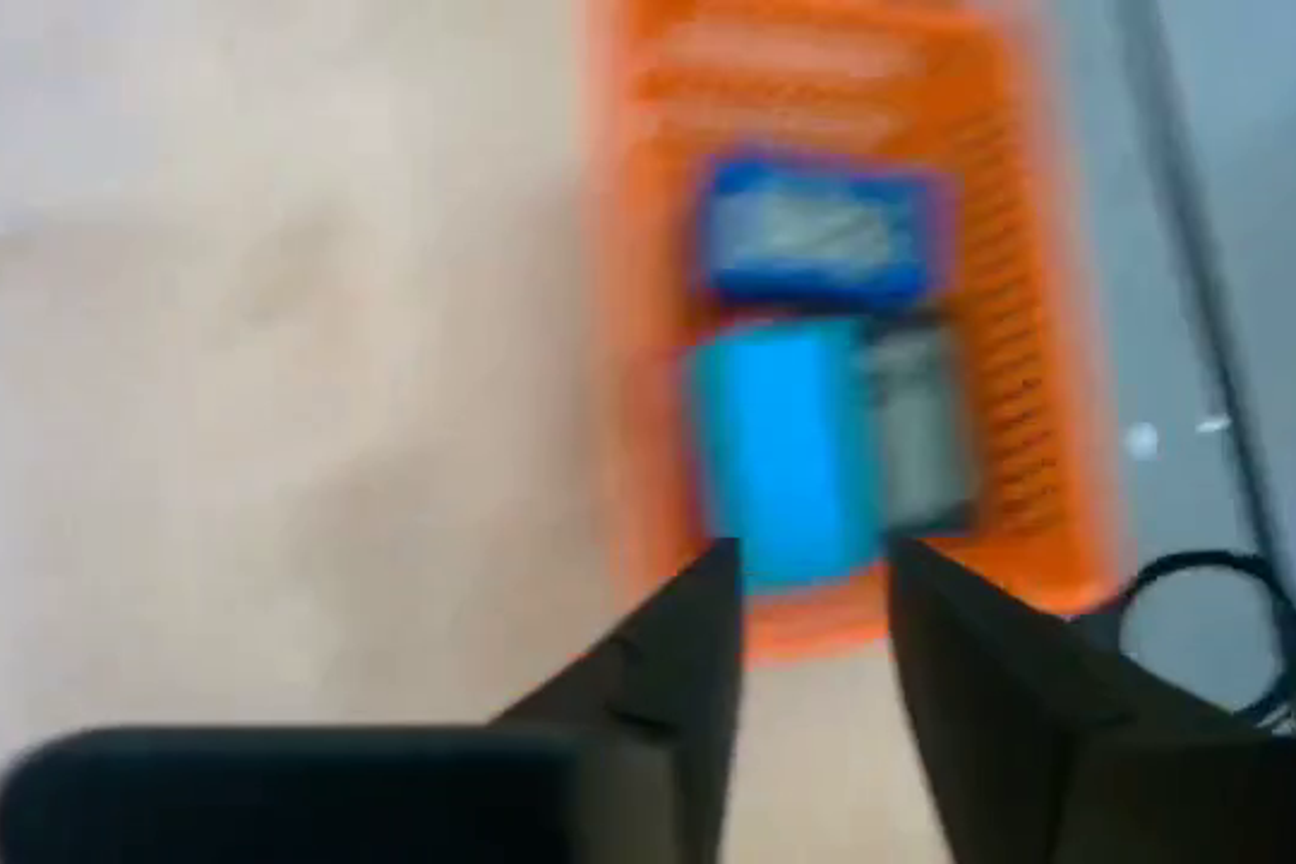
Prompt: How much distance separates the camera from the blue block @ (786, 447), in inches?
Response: about 7.4 in

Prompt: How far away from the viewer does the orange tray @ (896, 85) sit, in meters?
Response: about 0.217 m

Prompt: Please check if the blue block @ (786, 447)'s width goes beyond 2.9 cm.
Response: yes

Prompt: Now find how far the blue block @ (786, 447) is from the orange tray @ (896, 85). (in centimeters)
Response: about 11.0 cm

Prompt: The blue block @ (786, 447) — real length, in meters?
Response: about 0.063 m

